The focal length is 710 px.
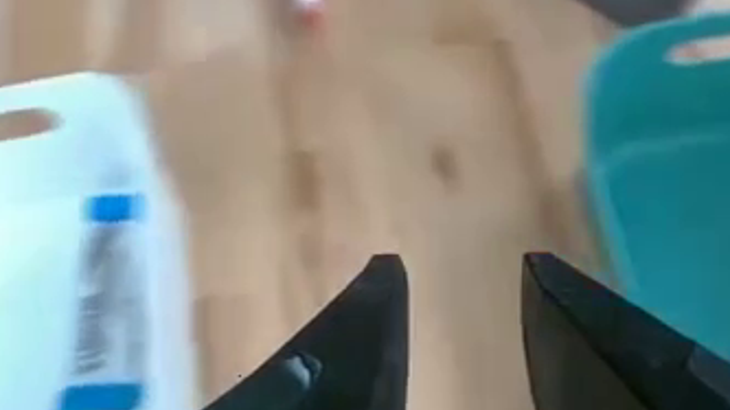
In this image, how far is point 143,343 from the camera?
11.80 inches

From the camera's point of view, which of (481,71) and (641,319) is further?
(481,71)

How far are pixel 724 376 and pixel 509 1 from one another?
13.13 inches

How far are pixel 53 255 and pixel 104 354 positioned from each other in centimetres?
5.7

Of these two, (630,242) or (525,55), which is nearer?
(630,242)

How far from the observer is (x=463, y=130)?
34.4 cm

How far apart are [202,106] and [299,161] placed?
0.194 feet

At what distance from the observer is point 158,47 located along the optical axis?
0.376 metres

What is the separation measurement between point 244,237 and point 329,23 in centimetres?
12.5

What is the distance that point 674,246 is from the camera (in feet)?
1.011

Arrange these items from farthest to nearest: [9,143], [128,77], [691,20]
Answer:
[128,77], [9,143], [691,20]

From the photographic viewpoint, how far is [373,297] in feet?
0.293

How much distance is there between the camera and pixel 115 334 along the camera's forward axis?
11.81 inches

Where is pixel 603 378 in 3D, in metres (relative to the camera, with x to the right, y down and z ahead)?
(0.025, 0.018, 0.075)

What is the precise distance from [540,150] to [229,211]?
0.490 feet

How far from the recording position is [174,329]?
30.4cm

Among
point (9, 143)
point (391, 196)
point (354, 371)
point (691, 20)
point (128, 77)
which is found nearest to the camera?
point (354, 371)

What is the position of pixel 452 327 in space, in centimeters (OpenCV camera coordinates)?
(3.8, 5.2, 30.7)

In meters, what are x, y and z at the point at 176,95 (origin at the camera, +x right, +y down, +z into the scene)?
(-0.094, -0.055, 0.363)

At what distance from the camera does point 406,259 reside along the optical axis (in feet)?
1.051

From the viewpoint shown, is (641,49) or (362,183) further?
(362,183)

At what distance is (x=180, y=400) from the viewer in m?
0.294

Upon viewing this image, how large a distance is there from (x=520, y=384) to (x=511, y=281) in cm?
4.4
